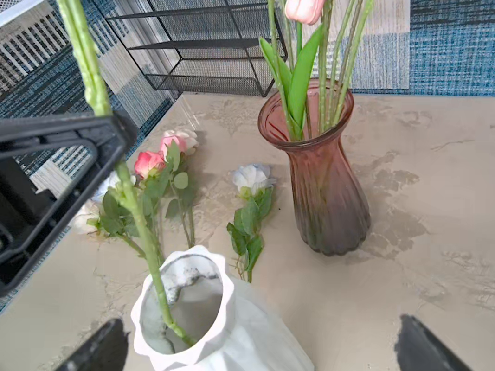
Operator: To keep the white vase at pixel 247,367 from colliding with the dark red ribbed vase at pixel 333,220, which sideways direction in the image should it not be moved, left or right?
Options: left | right
Robot: right
Operator: If someone viewed this photo upside down, would the white vase at pixel 247,367 look lower than the dark red ribbed vase at pixel 333,220 to them?
Options: no | yes
Robot: no
Operator: Quick one, camera's view: which side of the dark red ribbed vase at pixel 333,220 is farther from the gripper, right or left?
Options: right | left
Robot: right
Operator: Which would a lidar pulse from the camera bounce back from later: the dark red ribbed vase at pixel 333,220 or the white vase at pixel 247,367?
Options: the white vase | the dark red ribbed vase
Robot: the dark red ribbed vase
